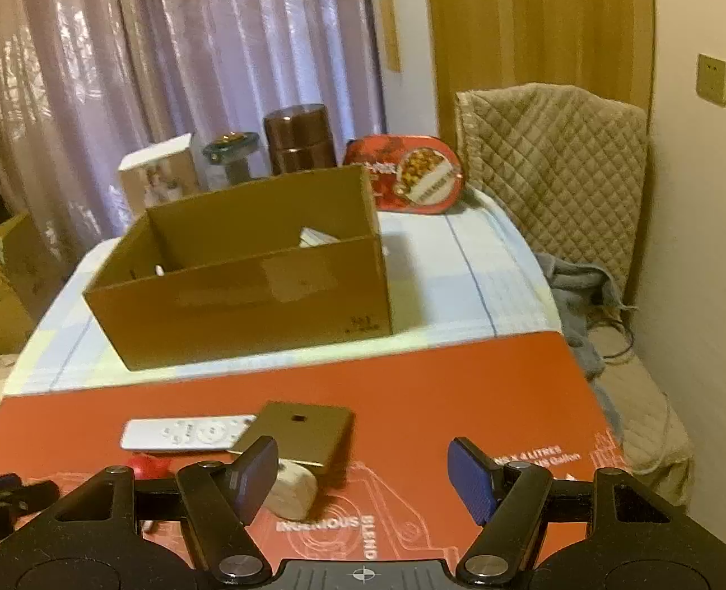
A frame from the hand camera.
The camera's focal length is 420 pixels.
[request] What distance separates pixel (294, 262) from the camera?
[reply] 38.7 cm
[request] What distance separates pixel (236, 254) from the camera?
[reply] 61.0 cm
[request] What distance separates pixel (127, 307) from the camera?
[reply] 40.1 cm
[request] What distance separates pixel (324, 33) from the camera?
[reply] 128.2 cm
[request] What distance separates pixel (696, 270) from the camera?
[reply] 65.0 cm
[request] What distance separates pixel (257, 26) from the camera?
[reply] 122.4 cm
